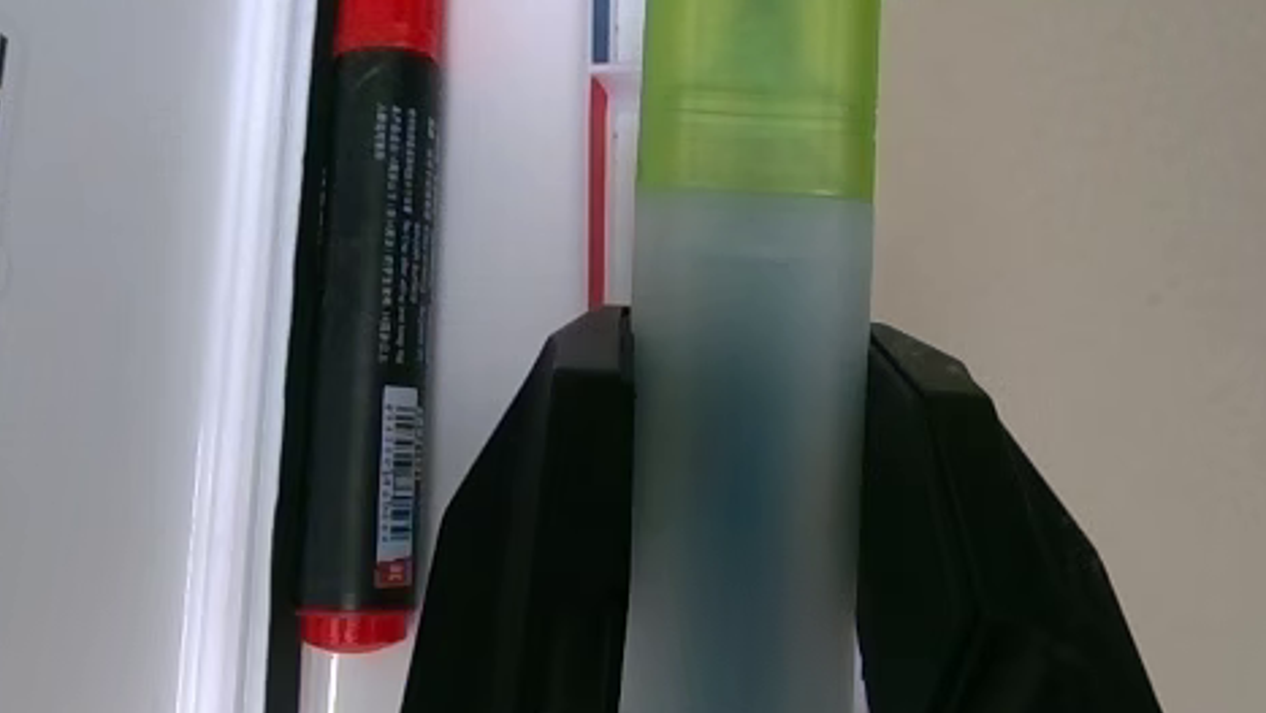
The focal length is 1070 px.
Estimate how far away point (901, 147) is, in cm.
17.0
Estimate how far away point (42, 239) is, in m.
0.14
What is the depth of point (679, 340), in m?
0.11
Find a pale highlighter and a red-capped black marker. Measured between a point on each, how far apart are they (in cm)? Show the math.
Pale highlighter: at (752, 286), depth ≈ 10.9 cm
Red-capped black marker: at (372, 286), depth ≈ 16.4 cm
Gap in the image plane ≈ 5.4 cm
Depth gap = 16.4 − 10.9 = 5.5 cm
Straight-line distance = √(gap in the image plane² + depth gap²) = √(5.4² + 5.5²) = 7.7 cm
